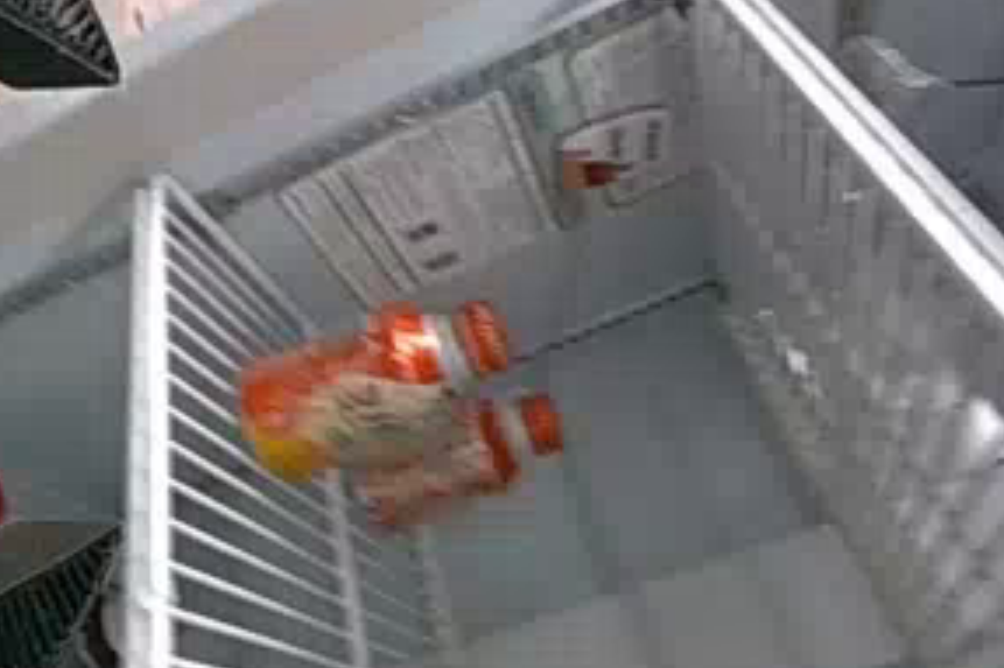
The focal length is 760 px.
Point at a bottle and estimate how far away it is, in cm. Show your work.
Location: (348, 396)
Edges: (255, 445), (506, 337)
Apparent span = sqrt((506 - 255)^2 + (445 - 337)^2) = 273 px
Physical span ≈ 12.8 cm
Distance = focal length * physical span / apparent span = 760 * 12.8 / 273 = 35.6 cm
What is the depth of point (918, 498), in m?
0.350
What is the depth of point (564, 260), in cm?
53.9
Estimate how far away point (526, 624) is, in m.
0.537
